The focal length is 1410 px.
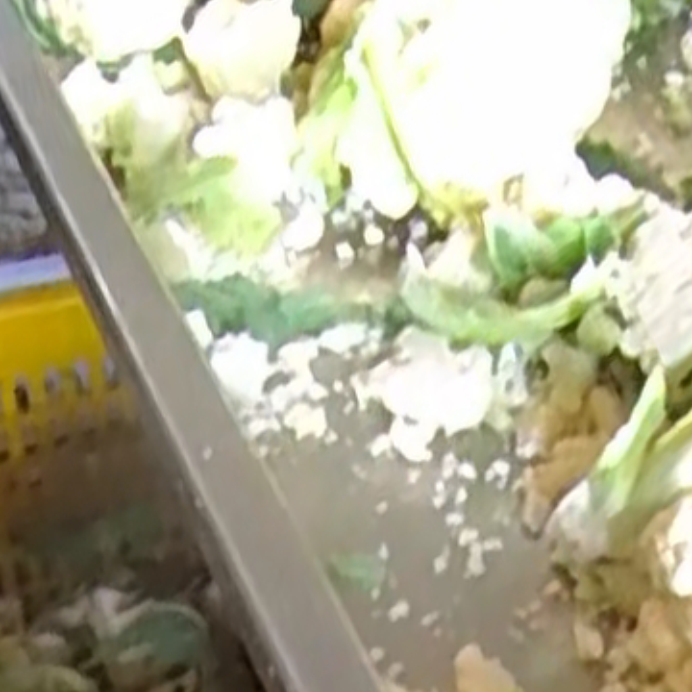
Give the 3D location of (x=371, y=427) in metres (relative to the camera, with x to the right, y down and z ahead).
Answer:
(0.008, 0.026, 0.450)

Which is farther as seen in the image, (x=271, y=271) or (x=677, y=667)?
(x=271, y=271)

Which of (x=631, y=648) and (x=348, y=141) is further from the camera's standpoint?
(x=348, y=141)

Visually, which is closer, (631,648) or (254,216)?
(631,648)

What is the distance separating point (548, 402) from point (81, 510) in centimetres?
42.0

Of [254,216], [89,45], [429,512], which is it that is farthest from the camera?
[89,45]

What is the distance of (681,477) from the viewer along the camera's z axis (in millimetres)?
371

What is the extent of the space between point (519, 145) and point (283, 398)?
0.445ft

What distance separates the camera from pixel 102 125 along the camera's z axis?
0.53m

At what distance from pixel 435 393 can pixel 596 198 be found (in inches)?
3.78

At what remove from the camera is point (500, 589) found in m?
0.40

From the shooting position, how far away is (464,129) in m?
0.51

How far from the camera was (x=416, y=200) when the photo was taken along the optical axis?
0.52 metres

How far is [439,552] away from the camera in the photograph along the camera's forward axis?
41.3 centimetres

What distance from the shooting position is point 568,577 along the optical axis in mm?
406

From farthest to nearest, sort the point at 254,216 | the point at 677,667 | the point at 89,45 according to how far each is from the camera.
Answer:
1. the point at 89,45
2. the point at 254,216
3. the point at 677,667

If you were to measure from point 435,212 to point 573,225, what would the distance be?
0.185 feet

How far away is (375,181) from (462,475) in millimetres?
127

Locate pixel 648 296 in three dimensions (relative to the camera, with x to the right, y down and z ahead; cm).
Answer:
(9.5, -1.5, 45.0)

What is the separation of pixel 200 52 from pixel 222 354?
152mm

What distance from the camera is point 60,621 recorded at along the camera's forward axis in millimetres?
798

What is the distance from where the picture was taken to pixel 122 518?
808 millimetres

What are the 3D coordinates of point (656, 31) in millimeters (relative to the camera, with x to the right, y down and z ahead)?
(139, -140, 659)
